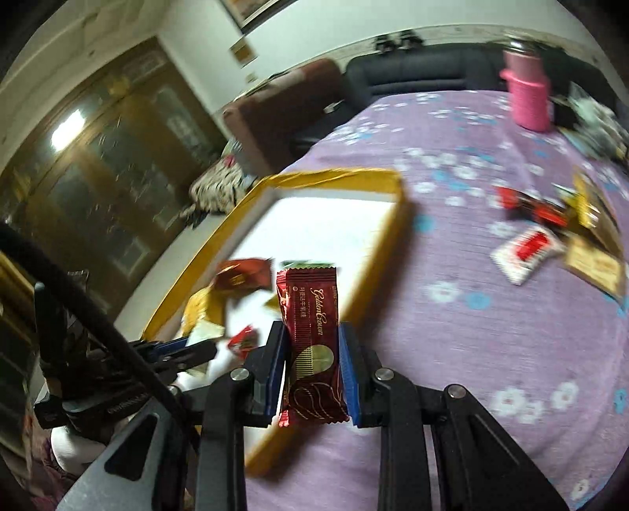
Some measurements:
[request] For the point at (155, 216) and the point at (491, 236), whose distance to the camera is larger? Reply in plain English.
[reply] The point at (155, 216), by depth.
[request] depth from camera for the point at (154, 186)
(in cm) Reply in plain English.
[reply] The point at (154, 186) sits about 235.7 centimeters away.
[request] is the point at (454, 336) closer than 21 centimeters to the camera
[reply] Yes.
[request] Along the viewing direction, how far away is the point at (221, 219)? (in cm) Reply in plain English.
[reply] Maybe 232.5 centimeters.
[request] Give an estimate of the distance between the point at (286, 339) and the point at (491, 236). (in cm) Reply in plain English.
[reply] ~20.7 centimeters
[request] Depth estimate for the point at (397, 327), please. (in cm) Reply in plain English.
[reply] Approximately 17.9 centimeters.
